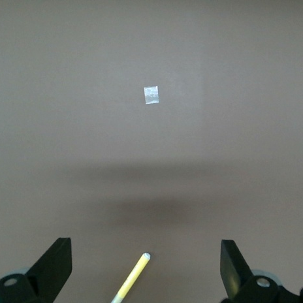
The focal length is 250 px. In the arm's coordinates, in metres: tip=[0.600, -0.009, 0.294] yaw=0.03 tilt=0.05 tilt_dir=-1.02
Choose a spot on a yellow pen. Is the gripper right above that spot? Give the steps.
Yellow pen: pixel (129, 282)
Going straight down, the gripper lands at: (153, 162)
Offset right in the picture ≈ -0.051 m
Offset up in the picture ≈ -0.228 m
Picture right, in the arm's axes = (cos(yaw), sin(yaw)) = (cos(0.03), sin(0.03)) = (1.000, 0.030)
Picture up, in the arm's axes = (-sin(yaw), cos(yaw)) = (-0.030, 1.000)
Move = offset right × picture right + offset up × picture up = -0.051 × (1.000, 0.030) + (-0.228) × (-0.030, 1.000) = (-0.044, -0.230) m
New position = tip + move = (0.600, -0.009) + (-0.044, -0.230) = (0.556, -0.239) m
Distance to move = √((-0.044)² + (-0.230)²) = 0.234 m
Lined up (within 0.02 m)? 0.234 ≥ 0.02, so no
